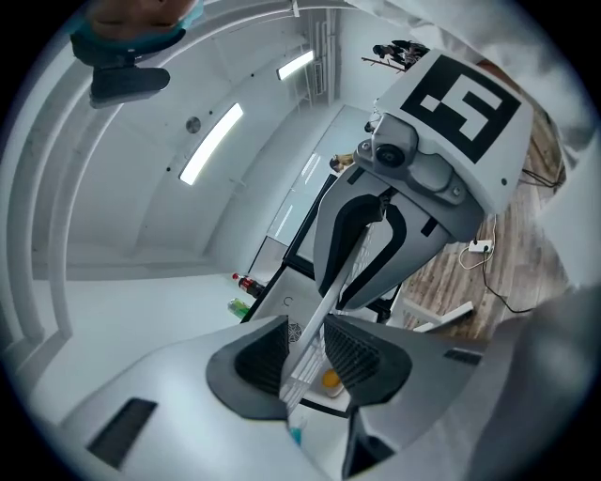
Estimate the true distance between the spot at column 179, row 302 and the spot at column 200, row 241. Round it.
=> 1.9 m
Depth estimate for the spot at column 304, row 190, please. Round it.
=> 3.3 m
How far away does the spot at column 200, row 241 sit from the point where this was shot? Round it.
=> 2.7 m
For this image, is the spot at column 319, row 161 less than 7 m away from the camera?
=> yes
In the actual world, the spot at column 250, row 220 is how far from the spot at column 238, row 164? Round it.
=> 1.3 m
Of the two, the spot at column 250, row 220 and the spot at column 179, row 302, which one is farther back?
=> the spot at column 250, row 220
